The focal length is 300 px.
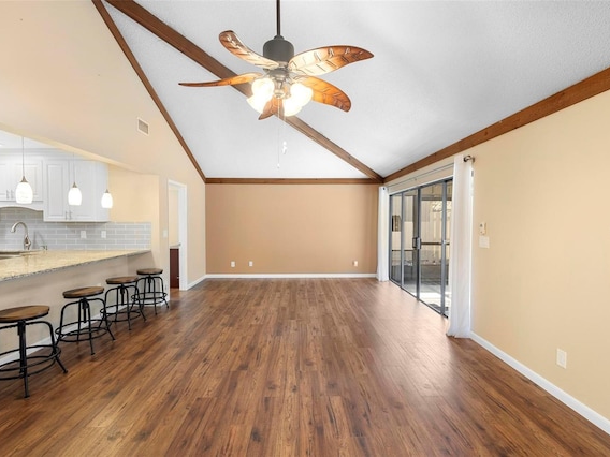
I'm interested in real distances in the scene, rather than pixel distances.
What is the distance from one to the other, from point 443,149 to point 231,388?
163 inches

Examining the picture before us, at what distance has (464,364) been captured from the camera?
3.05 m

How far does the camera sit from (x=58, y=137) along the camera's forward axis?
2959 mm

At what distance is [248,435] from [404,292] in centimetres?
477

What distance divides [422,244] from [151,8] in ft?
17.2

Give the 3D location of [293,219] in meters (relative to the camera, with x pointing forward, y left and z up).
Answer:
(7.55, 0.28, 0.23)

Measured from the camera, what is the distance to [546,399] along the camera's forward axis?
2.44 metres

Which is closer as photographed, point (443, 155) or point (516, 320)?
point (516, 320)

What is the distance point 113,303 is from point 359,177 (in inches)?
223

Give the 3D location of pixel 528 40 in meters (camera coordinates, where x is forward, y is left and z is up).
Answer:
(2.17, -1.60, 1.35)

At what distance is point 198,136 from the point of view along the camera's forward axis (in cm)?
587

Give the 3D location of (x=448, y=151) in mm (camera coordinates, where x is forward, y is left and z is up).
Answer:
(4333, -2049, 1098)

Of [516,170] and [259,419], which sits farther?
[516,170]

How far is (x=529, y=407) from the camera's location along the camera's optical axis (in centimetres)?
234

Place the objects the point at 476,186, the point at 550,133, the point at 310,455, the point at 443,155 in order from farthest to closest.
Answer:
1. the point at 443,155
2. the point at 476,186
3. the point at 550,133
4. the point at 310,455

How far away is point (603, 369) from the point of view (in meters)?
2.11

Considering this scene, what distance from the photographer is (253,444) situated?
194cm

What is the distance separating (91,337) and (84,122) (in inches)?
94.5

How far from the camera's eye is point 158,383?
2670mm

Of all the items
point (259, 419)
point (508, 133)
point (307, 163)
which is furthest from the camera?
point (307, 163)

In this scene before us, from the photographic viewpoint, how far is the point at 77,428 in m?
2.09

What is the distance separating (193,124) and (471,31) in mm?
4641

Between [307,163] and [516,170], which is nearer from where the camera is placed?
[516,170]
